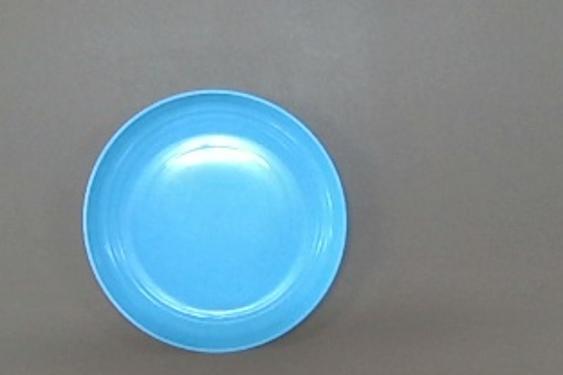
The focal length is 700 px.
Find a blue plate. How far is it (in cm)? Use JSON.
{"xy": [215, 220], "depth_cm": 54.4}
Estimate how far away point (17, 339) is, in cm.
55.9
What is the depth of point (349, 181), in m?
0.545
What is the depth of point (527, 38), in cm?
53.3
